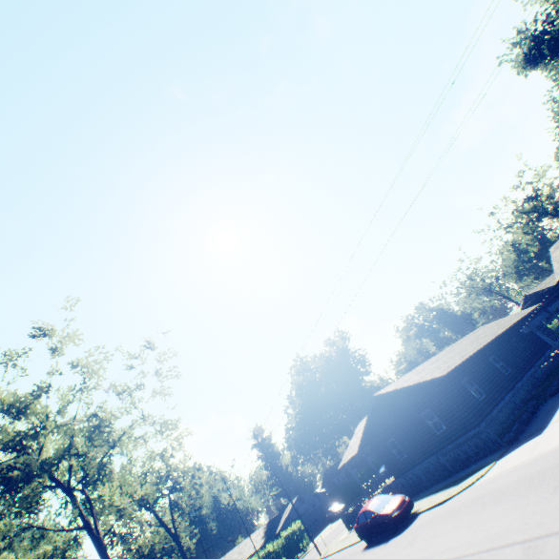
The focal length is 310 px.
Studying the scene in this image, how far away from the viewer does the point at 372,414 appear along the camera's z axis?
26.0 meters

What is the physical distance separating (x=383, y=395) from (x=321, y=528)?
3782cm

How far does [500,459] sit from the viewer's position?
14.4 metres

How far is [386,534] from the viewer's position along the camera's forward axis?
1736cm

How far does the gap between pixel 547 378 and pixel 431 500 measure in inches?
602

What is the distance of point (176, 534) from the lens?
147 feet

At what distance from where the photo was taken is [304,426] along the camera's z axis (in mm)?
70320

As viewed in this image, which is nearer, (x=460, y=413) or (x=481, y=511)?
(x=481, y=511)

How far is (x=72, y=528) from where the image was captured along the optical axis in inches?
776

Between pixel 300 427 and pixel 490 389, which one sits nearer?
pixel 490 389

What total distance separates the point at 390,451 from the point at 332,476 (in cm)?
4714

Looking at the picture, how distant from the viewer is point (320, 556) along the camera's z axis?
2558 cm

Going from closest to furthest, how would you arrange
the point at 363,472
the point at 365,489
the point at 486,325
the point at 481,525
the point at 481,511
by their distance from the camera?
the point at 481,525 < the point at 481,511 < the point at 365,489 < the point at 486,325 < the point at 363,472

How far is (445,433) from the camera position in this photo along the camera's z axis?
20.9 meters

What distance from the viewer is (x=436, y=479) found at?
19.0 m

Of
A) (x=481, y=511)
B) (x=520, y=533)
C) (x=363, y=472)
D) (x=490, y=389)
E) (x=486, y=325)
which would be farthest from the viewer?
(x=363, y=472)

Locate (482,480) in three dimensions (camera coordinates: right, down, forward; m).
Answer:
(9.37, 9.32, 13.76)

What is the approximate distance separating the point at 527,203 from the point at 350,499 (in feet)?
201

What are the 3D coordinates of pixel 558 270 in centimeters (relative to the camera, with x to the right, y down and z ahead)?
(1874, -54, 2047)

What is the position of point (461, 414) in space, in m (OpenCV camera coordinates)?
(11.99, 8.97, 19.80)

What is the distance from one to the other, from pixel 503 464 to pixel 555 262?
1571 centimetres

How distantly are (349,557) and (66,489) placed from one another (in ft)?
62.5

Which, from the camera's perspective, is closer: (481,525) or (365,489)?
(481,525)
